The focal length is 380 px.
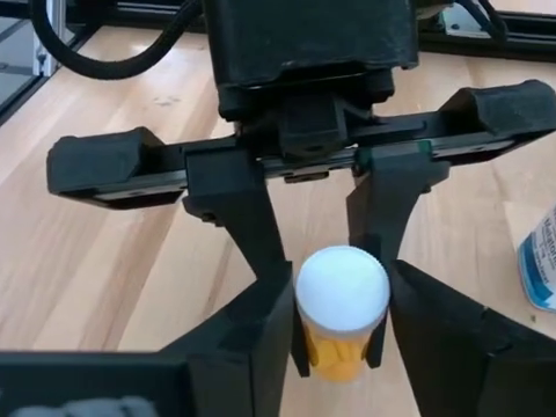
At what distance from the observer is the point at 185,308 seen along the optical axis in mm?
225

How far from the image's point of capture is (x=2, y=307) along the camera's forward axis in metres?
0.231

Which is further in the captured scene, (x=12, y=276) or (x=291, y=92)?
(x=12, y=276)

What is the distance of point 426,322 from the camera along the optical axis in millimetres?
76

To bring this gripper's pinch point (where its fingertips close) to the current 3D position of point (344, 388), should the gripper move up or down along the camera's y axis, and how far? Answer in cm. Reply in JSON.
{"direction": "down", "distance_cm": 7.5}

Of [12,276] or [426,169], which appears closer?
[426,169]

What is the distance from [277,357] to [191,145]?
8.5 cm

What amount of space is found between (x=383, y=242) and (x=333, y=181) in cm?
15.1

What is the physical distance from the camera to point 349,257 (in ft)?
0.342

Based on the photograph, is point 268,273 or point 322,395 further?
point 322,395

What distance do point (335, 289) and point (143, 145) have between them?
0.262ft

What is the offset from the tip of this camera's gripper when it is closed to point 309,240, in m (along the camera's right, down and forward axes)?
(0.004, 0.002, 0.144)

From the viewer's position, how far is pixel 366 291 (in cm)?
9.8

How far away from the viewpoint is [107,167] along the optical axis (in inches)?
5.01

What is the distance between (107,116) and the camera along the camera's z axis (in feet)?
1.136

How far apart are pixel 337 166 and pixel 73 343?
17.9 cm

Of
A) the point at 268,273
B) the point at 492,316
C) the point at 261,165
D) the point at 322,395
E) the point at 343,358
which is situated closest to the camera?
the point at 492,316

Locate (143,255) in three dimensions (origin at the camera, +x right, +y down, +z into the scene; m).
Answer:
(-0.087, 0.031, 0.250)

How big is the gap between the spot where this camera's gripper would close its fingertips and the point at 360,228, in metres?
0.037

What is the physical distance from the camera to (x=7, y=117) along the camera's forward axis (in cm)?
35.0

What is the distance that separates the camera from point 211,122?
336 mm

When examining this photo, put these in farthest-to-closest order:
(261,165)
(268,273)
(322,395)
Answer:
(322,395) > (261,165) > (268,273)

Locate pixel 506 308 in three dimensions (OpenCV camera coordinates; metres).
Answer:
(0.137, 0.060, 0.215)

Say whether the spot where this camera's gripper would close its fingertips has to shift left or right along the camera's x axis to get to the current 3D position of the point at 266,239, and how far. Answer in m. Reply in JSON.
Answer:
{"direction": "left", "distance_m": 0.022}

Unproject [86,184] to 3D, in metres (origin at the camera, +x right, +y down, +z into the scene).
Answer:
(-0.062, -0.008, 0.127)

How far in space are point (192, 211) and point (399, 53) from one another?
8.2 cm

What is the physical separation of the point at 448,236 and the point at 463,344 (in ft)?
0.674
